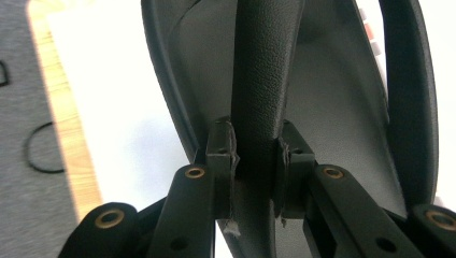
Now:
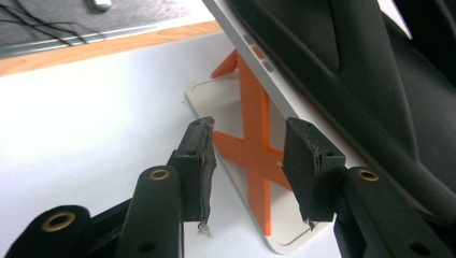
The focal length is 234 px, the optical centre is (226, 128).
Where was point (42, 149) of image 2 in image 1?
[132, 81]
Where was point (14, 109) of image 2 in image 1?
[108, 39]
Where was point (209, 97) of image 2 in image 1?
hidden
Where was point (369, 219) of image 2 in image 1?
on the gripper
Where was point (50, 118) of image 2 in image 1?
[136, 52]
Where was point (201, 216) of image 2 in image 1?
on the gripper
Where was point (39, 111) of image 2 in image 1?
[127, 43]
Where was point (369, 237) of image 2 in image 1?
on the gripper
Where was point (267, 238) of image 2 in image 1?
hidden
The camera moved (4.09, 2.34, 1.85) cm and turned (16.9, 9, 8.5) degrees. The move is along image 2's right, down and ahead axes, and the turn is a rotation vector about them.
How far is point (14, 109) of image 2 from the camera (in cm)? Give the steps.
Same point in image 1: (108, 39)
Lens distortion: small
Without the rotation = (108, 39) rotated by (-16.9, -9, -8.5) degrees = (58, 128)
Disparity in x = 58 - 14 = 44 px
Pixels from centre = 58 - 226 = -168 px
Depth = (focal length * move right - pixels from centre * move ahead) / disparity = (234 * 4.09 - (-168) * 1.85) / 44 = (957.06 - (-310.8)) / 44 = 1267.86 / 44 = 28.8 cm
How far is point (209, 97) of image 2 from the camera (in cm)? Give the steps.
Same point in image 1: hidden, so can't triangulate
Depth ~ 33.9 cm
